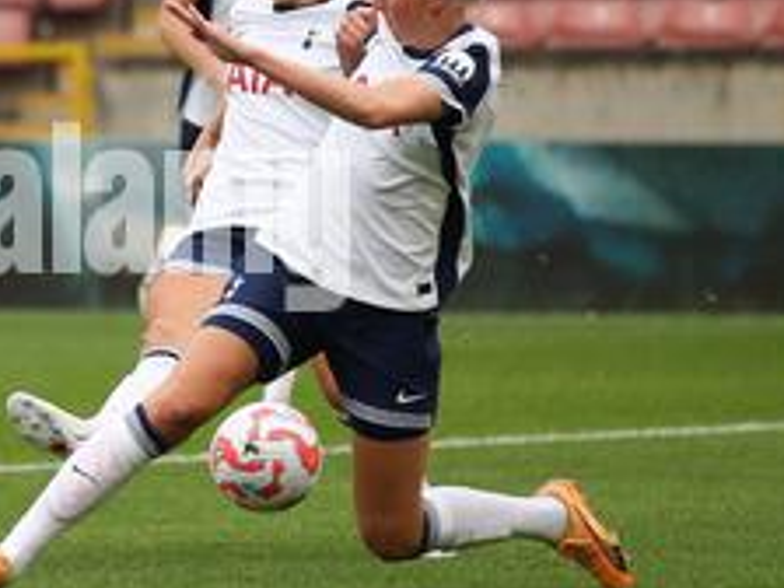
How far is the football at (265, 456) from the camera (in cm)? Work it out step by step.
Opposite edges: (207, 456), (324, 456)
True size ≈ 29.4 cm
Apparent size = 324 − 207 = 117 px
Focal length ≈ 3790 px
Depth = focal length × true size ÷ apparent size = 3790 × 29.4 ÷ 117 = 952.4 cm
